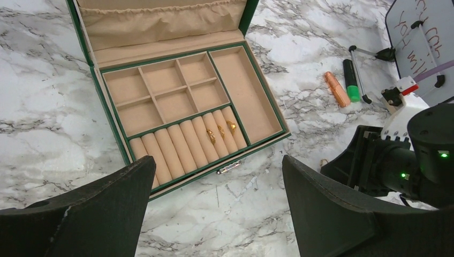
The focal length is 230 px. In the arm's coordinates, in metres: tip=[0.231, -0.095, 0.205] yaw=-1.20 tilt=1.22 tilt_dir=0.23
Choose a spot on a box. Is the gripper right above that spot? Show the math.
Box: pixel (193, 112)
Spot straight below the gripper: (178, 182)
Error right in the picture ≈ 0.016 m
Error up in the picture ≈ 0.097 m
Picture right, in the arm's axes = (cos(yaw), sin(yaw)) = (cos(-1.20), sin(-1.20)) = (0.362, -0.932)
Picture up, in the arm's axes = (-sin(yaw), cos(yaw)) = (0.932, 0.362)
Move = error right × picture right + error up × picture up = 0.016 × (0.362, -0.932) + 0.097 × (0.932, 0.362) = (0.096, 0.020) m
New position = tip + move = (0.231, -0.095) + (0.096, 0.020) = (0.327, -0.075) m
Length of the move = √(0.096² + 0.020²) = 0.098 m
Lined up (within 0.02 m)? 0.098 ≥ 0.02, so no
